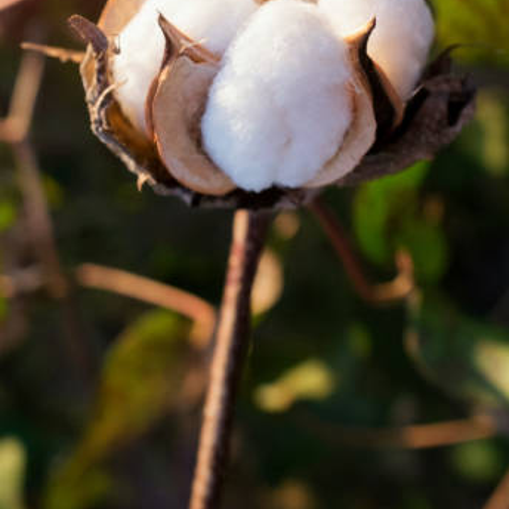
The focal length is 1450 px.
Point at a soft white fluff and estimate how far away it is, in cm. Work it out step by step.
Location: (278, 98)
Opposite edges: (252, 190), (307, 3)
Size in pixels = sqrt((307 - 252)^2 + (190 - 3)^2) = 195 px
Physical size ≈ 3.4 cm
Distance from the camera = focal length * physical size / size in pixels = 1450 * 3.4 / 195 = 25.3 cm
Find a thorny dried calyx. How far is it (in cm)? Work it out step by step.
Location: (270, 56)
Opposite edges: (83, 62), (444, 56)
Size in pixels = sqrt((444 - 83)^2 + (62 - 56)^2) = 361 px
Physical size ≈ 6.5 cm
Distance from the camera = focal length * physical size / size in pixels = 1450 * 6.5 / 361 = 26.1 cm
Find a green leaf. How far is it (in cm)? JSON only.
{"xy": [484, 357], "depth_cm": 37.5}
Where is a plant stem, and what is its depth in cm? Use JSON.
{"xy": [225, 367], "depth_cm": 29.2}
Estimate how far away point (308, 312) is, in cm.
50.9
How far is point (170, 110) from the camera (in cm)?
25.2
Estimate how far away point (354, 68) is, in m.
0.251
